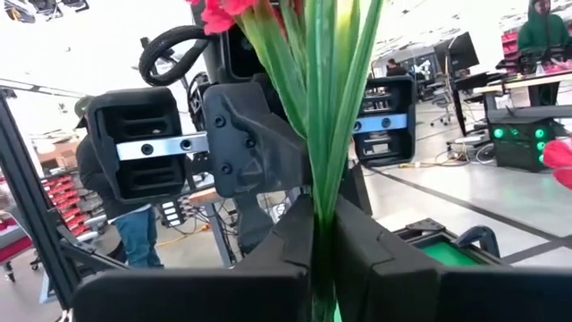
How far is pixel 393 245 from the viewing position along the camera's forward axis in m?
0.065

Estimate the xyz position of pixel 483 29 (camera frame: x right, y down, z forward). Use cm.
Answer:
(246.6, -160.1, 355.6)

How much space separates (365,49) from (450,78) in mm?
3905

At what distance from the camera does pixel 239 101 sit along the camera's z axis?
14.0 centimetres

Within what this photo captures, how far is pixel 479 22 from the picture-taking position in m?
3.591

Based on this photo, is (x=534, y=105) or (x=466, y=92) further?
(x=466, y=92)

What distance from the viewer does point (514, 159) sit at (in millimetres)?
2790

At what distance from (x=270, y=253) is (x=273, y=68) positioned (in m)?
0.065

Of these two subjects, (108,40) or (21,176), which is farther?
(108,40)

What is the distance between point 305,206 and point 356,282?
28mm

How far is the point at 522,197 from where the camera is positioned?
7.412 ft

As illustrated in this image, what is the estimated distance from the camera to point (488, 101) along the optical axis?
3.168m

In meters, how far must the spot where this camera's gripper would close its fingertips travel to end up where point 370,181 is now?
3.692

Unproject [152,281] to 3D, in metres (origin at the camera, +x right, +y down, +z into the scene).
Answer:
(-0.016, 0.015, 0.034)

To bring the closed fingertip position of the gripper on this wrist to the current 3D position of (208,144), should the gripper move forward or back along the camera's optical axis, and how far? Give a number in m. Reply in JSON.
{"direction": "forward", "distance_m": 0.033}

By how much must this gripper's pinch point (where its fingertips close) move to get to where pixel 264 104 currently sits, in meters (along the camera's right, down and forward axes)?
(-0.020, -0.045, 0.032)

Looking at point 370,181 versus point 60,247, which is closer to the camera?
point 60,247

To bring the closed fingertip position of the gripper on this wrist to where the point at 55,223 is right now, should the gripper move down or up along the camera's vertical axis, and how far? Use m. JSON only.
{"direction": "down", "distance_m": 0.102}

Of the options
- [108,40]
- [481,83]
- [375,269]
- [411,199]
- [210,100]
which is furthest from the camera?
[108,40]

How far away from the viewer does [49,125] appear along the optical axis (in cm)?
409.2

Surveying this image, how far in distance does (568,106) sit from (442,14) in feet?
6.713

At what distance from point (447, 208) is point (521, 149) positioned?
41.20 inches

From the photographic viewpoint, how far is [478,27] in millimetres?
3597

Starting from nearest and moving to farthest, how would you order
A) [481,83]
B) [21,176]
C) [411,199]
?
1. [21,176]
2. [411,199]
3. [481,83]

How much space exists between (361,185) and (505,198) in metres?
1.140

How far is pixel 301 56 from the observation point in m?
0.099

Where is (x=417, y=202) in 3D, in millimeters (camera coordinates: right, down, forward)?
(1241, 417, 2688)
